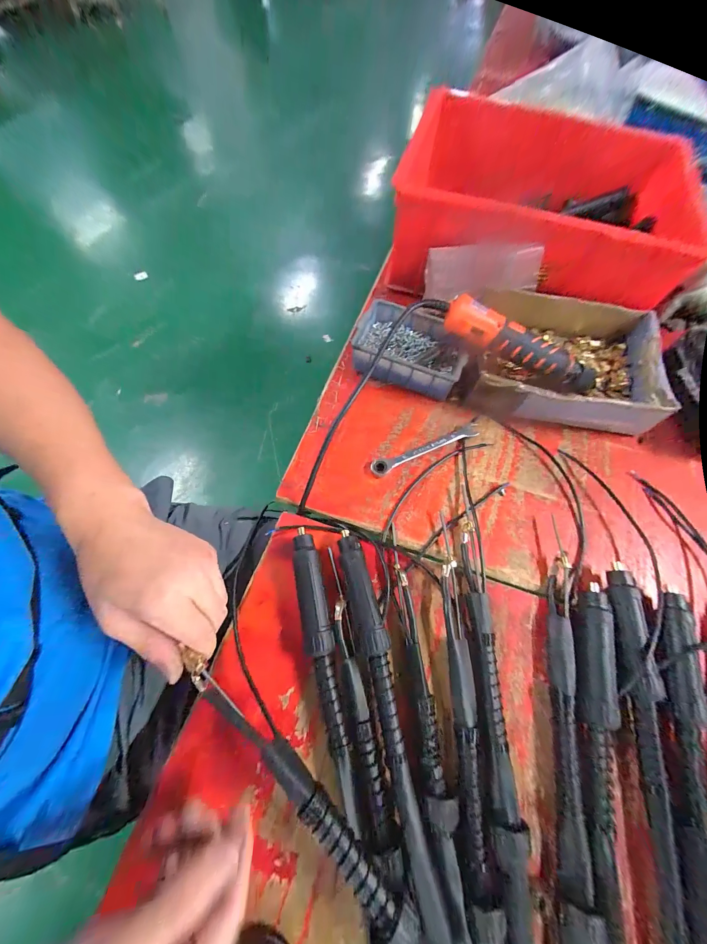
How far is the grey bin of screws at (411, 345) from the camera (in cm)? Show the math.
Opposite edges: (356, 327), (467, 363)
True span across the view ≈ 16.3 cm
Span in pixels = √((467 - 356)² + (363 - 327)²) = 117 px
Focal length ≈ 320 px
Depth = focal length × true span / span in pixels = 320 × 16.3 / 117 = 44.6 cm
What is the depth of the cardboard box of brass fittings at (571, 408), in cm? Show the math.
Opposite edges: (479, 376), (679, 407)
True span across the view ≈ 27.8 cm
Span in pixels = √((679 - 479)² + (407 - 376)²) = 202 px
Depth = focal length × true span / span in pixels = 320 × 27.8 / 202 = 44.0 cm
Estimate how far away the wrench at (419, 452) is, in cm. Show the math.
Opposite edges: (370, 471), (475, 428)
True span across the view ≈ 14.4 cm
Span in pixels = √((475 - 370)² + (471 - 428)²) = 113 px
Depth = focal length × true span / span in pixels = 320 × 14.4 / 113 = 40.8 cm
